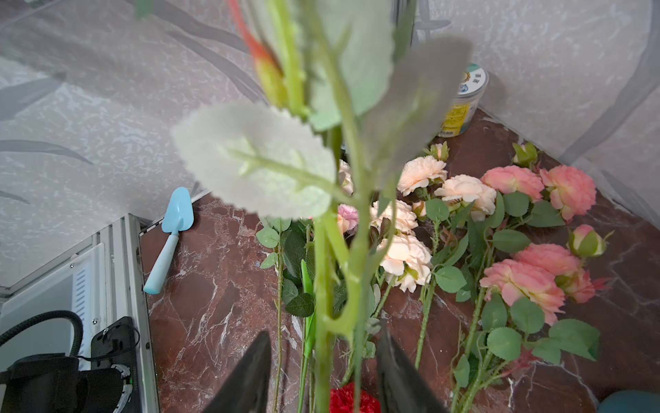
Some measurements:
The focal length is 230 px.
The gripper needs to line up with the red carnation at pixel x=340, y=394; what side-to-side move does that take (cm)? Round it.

Right 2 cm.

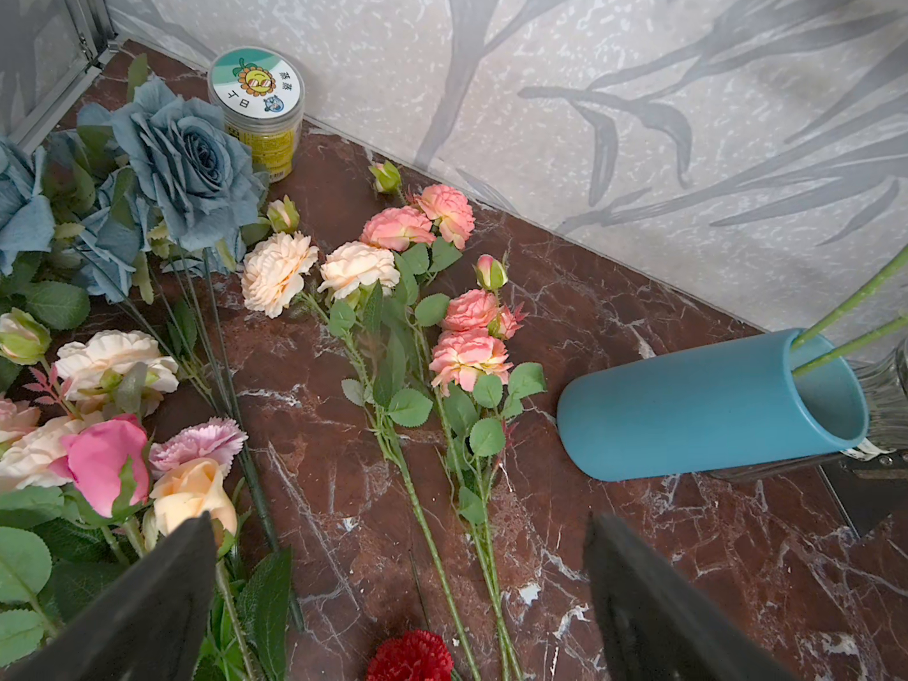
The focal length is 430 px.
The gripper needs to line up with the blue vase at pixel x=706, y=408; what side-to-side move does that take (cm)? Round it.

Right 22 cm.

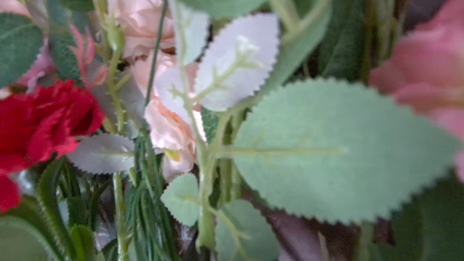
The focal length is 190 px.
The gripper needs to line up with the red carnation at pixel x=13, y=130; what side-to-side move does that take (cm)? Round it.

Left 8 cm.

